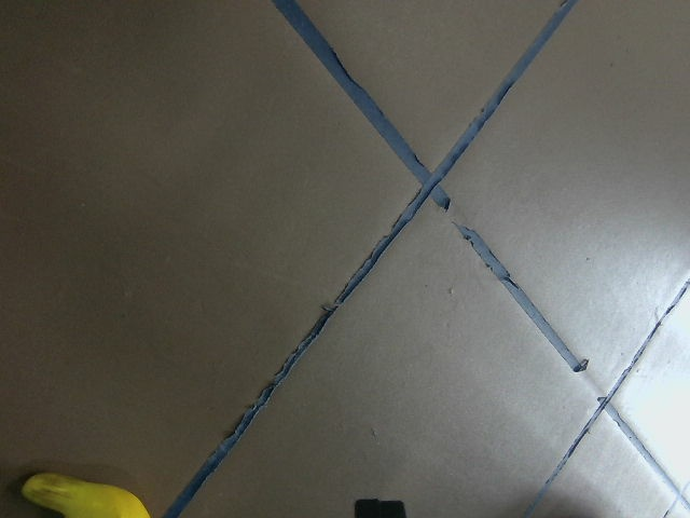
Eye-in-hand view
Q: whether pixel <480, 195> is farther from the viewer than pixel <212, 329>
Yes or no?
A: Yes.
Q: Please estimate how far pixel <475, 447> lies from pixel <212, 329>. Measure in inches. Number only.
A: 11.7
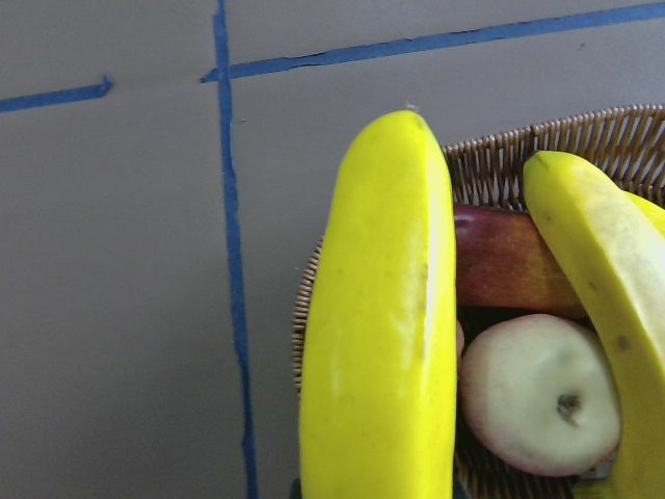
Q: whether pixel <354, 440> is farther from the viewer than pixel <48, 348>
Yes or no?
A: No.
Q: Please estimate how far pixel <310, 58> lies from pixel <294, 153>. Measure in inches. Number only.
A: 2.7
